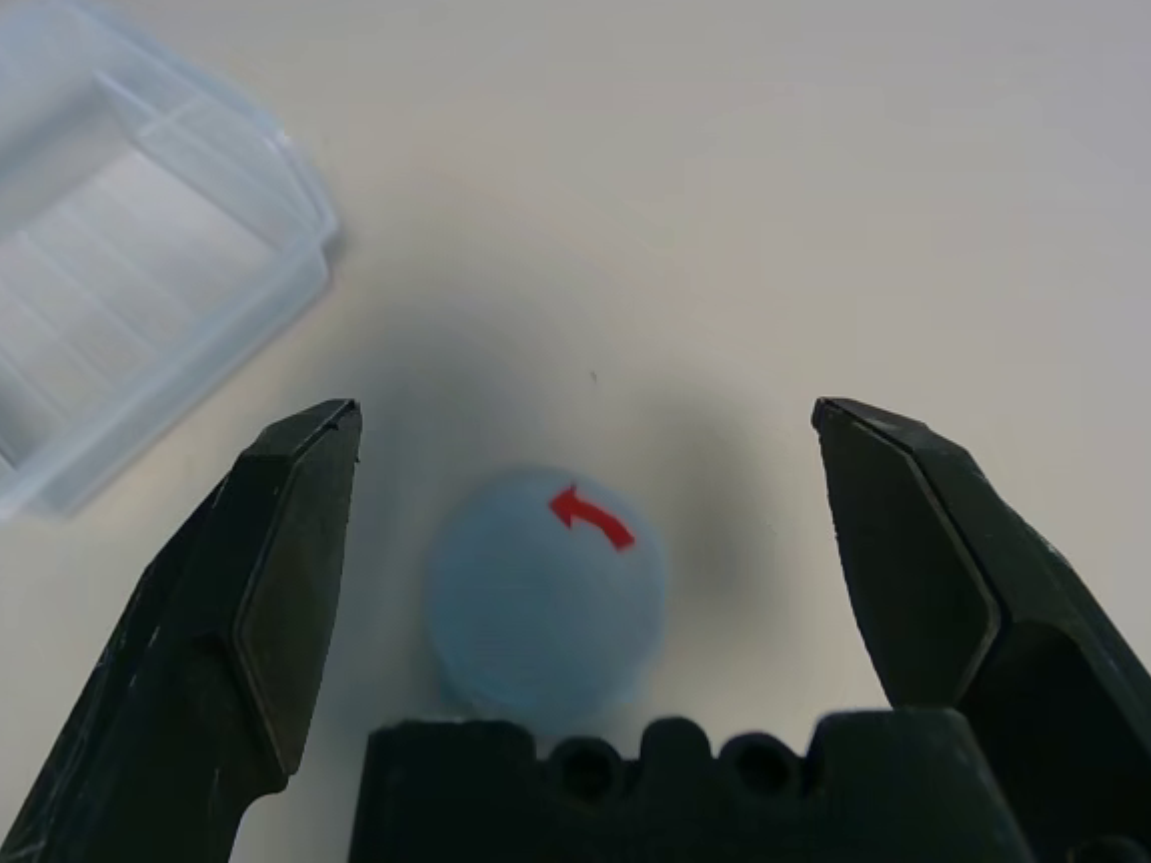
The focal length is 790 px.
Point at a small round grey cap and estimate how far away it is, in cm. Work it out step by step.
Position in the image: (547, 593)
Endpoints: (429, 552), (658, 644)
Apparent span = √((658 - 429)² + (644 - 552)²) = 247 px
True span ≈ 5.3 cm
Depth = focal length · true span / apparent span = 790 · 5.3 / 247 = 17.0 cm
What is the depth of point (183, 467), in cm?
18.8
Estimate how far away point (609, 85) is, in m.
0.249
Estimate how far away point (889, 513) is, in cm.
9.9
